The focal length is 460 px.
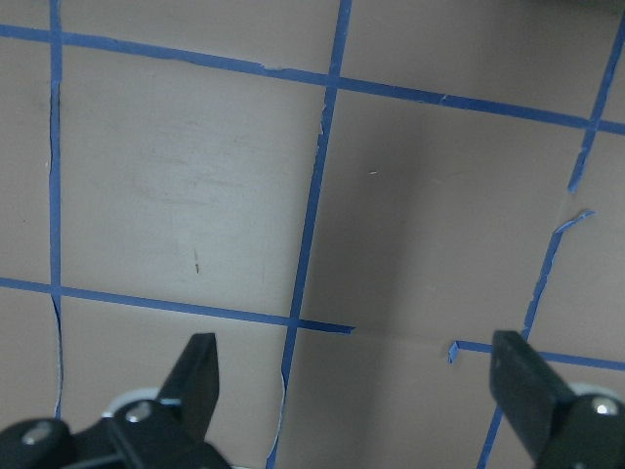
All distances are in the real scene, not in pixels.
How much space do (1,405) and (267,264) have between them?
0.333 meters

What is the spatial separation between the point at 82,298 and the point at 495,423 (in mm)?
456

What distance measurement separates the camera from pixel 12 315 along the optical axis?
45.8cm

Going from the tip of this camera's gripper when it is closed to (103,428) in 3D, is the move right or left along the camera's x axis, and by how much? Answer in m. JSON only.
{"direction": "left", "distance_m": 0.057}

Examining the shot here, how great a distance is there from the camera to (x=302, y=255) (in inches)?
17.43

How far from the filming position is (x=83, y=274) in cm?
44.6

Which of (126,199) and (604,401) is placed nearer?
(604,401)

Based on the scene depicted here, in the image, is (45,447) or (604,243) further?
(604,243)

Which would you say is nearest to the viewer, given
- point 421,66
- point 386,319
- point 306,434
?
point 421,66

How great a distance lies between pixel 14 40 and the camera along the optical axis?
1.260ft

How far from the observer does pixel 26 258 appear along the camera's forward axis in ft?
1.445

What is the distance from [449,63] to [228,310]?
1.016 feet

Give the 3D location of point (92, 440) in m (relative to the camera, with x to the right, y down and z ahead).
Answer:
(-0.049, 0.045, 0.098)

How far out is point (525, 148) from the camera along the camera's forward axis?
1.367 feet

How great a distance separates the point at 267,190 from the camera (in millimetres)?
423

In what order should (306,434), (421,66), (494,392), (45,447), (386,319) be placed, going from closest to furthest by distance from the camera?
(45,447) < (494,392) < (421,66) < (386,319) < (306,434)

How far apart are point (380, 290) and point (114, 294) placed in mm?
263

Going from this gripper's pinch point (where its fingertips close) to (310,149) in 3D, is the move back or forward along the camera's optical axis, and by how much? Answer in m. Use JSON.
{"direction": "forward", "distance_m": 0.254}

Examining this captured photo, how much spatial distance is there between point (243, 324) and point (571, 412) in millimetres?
391

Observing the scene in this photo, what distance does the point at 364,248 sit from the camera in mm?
442

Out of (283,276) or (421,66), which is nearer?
(421,66)

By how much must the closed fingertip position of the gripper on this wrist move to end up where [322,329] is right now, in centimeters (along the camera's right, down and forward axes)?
(-0.9, 6.0, 30.8)

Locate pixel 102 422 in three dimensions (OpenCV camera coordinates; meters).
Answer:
(-0.047, 0.041, 0.098)

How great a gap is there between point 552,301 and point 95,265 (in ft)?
1.493

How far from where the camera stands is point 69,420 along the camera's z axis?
0.495 m

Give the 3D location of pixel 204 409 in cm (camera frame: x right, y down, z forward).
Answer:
(-3.2, 5.0, 12.8)

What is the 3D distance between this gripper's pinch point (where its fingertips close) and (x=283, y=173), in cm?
28.0
